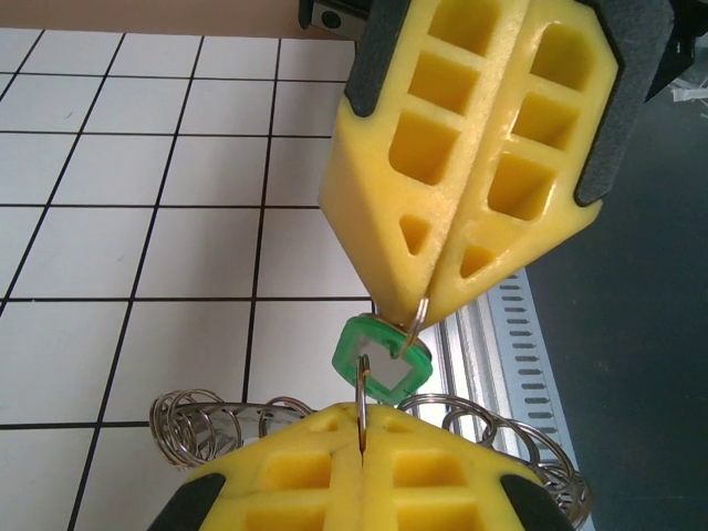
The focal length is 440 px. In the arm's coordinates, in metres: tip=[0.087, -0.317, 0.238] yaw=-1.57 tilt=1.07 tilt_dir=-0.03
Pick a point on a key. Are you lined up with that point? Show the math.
Key: at (382, 360)
Spot straight below the gripper: (334, 522)
Error right in the picture ≈ 0.005 m
Error up in the picture ≈ 0.013 m
Picture right, in the arm's axes = (cos(yaw), sin(yaw)) = (cos(-1.57), sin(-1.57)) = (0.001, -1.000)
Picture up, in the arm's axes = (-sin(yaw), cos(yaw)) = (1.000, 0.001)
Move = error right · picture right + error up · picture up = 0.005 · (0.001, -1.000) + 0.013 · (1.000, 0.001) = (0.013, -0.005) m
Target = tip + move = (0.087, -0.317) + (0.013, -0.005) = (0.100, -0.322) m
Length of the move = √(0.013² + (-0.005)²) = 0.014 m
Lined up (within 0.02 m)? 0.014 < 0.02, so yes
